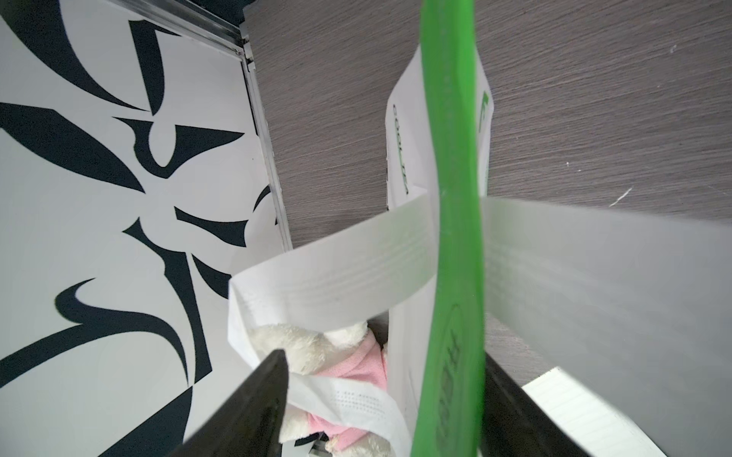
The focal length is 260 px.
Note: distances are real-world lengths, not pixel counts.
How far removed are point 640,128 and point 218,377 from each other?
0.570 m

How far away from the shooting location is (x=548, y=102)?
258 millimetres

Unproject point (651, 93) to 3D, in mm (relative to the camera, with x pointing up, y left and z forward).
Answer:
(106, -250, 229)

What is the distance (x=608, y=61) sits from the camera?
0.773 ft

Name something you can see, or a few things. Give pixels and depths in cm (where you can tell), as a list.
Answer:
- bag (451, 198)
- desk (594, 99): 24.4 cm

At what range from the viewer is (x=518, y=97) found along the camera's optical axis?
26.8 cm

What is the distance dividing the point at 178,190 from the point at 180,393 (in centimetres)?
24.8

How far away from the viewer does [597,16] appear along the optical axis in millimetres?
234

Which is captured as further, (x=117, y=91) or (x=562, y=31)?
(x=117, y=91)

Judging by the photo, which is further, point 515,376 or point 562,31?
point 515,376

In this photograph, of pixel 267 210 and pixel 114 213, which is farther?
pixel 267 210

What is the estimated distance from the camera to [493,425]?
0.254 feet

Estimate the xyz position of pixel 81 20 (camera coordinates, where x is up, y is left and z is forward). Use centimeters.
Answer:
(20.6, 32.5, 28.3)

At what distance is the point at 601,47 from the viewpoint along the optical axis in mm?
236

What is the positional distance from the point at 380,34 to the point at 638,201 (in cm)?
32.2

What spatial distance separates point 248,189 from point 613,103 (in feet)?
1.639

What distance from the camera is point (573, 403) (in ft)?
0.969

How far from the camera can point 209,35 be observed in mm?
397
